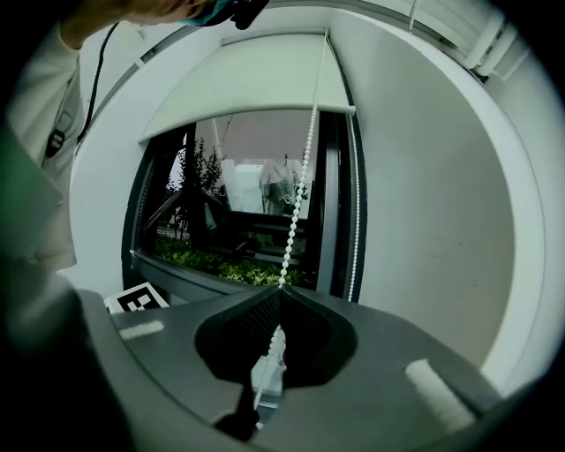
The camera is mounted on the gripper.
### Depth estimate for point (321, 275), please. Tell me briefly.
Close to 269 millimeters.

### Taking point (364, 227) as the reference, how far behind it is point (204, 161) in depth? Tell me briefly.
Just about 351 millimeters.

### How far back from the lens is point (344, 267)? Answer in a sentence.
It's 245 millimeters away.

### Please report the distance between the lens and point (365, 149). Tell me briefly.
About 245 millimeters.

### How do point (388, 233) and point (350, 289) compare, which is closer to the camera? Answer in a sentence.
That's point (388, 233).

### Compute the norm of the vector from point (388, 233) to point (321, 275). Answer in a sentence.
They're about 159 millimeters apart.

